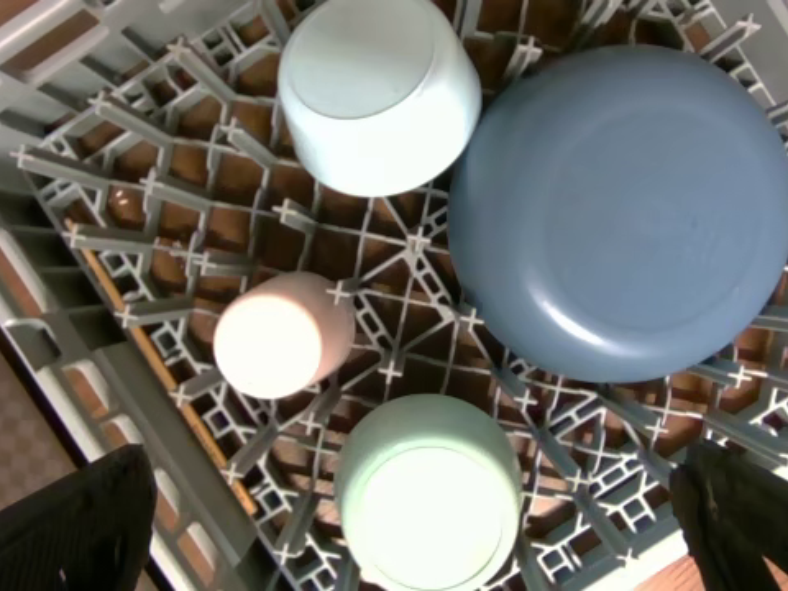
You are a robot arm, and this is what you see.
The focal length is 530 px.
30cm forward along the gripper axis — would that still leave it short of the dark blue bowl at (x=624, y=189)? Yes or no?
no
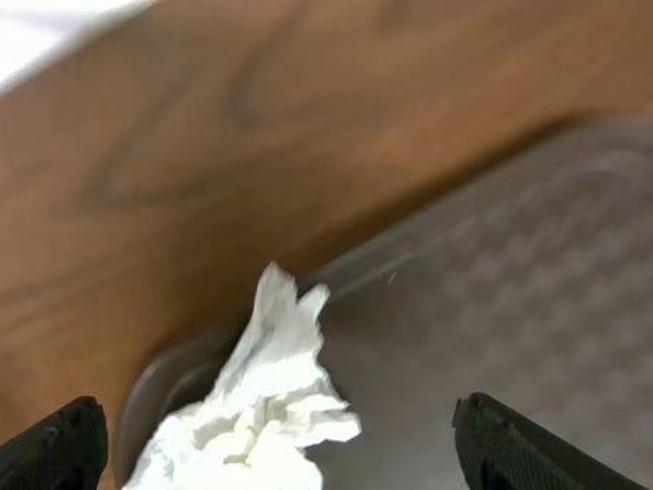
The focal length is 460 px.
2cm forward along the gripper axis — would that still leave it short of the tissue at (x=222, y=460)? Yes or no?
yes
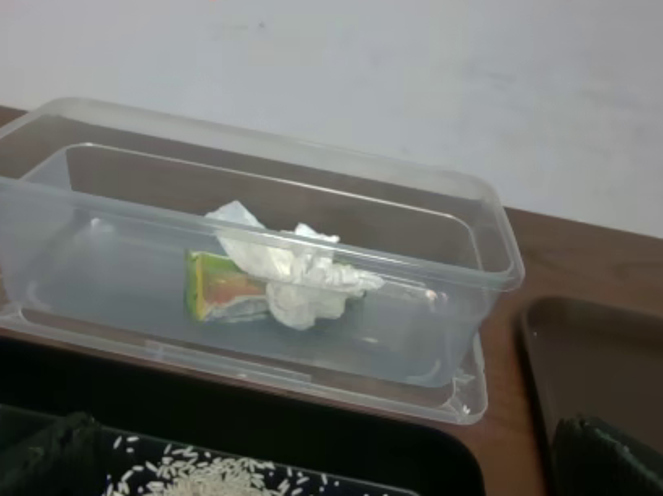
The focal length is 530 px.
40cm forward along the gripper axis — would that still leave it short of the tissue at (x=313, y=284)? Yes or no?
no
